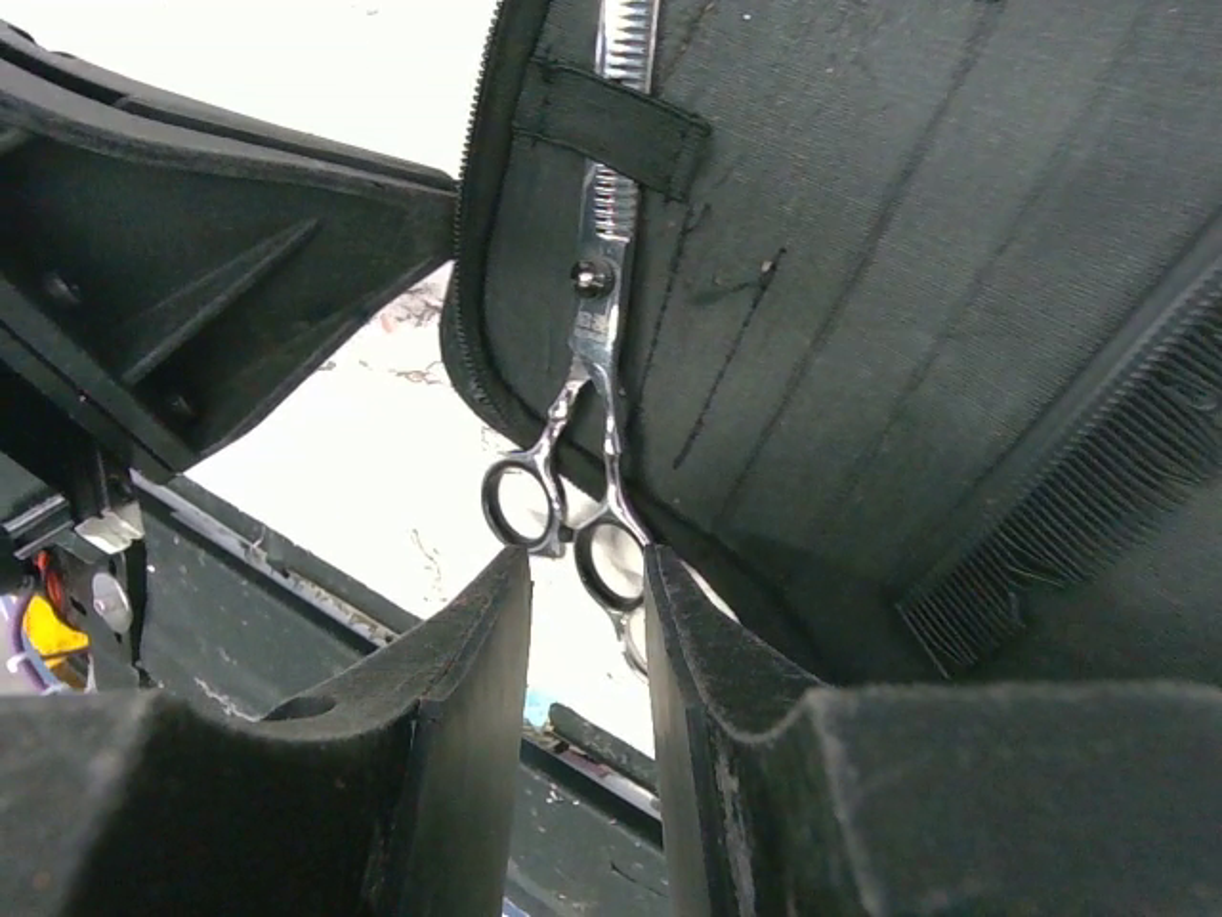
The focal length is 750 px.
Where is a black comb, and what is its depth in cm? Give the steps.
Pixel: (1121, 447)
Edges: (1044, 415), (1160, 518)
Size in the image = sqrt((1160 - 1044)^2 + (518 - 415)^2) = 155 px
Physical size ≈ 2.4 cm
Depth = focal length * physical size / size in the image = 750 * 2.4 / 155 = 11.6 cm
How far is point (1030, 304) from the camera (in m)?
0.126
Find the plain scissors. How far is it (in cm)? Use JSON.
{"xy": [592, 352], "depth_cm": 16.9}
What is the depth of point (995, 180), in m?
0.126
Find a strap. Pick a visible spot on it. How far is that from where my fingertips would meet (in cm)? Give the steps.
Where the fingertips would meet: pixel (585, 561), depth ≈ 14.9 cm
Strap: pixel (575, 109), depth ≈ 15.6 cm
Forward = object depth - fingertip depth = 15.6 - 14.9 = 0.7 cm
Right of the fingertips ≈ -0.2 cm
Down from the fingertips ≈ -9.3 cm
Distance = sqrt(forward^2 + right^2 + down^2) = sqrt(0.7^2 + (-0.2)^2 + (-9.3)^2) = 9.3 cm
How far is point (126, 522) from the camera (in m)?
0.134
